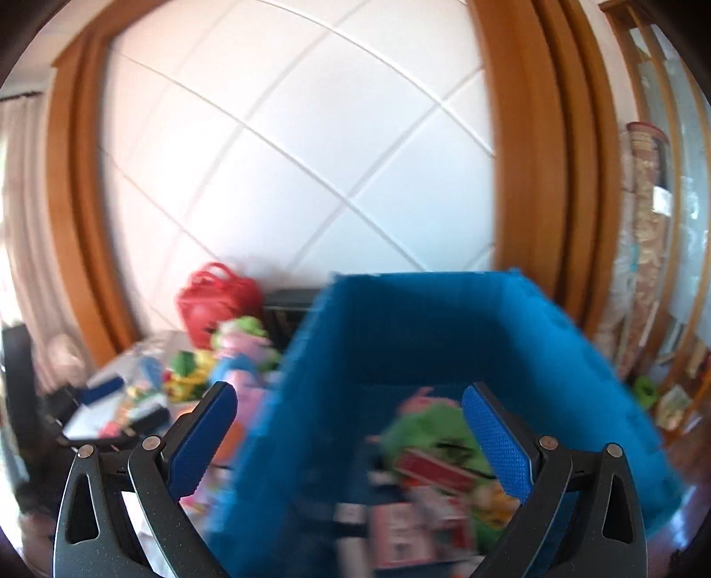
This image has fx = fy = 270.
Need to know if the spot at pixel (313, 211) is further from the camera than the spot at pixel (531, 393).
yes
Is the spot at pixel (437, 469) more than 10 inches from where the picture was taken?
yes
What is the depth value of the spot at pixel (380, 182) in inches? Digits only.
28.8
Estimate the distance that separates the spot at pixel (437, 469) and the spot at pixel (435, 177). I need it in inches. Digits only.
28.7
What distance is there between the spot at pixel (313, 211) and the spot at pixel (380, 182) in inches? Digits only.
8.4
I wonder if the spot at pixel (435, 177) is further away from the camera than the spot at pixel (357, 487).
yes
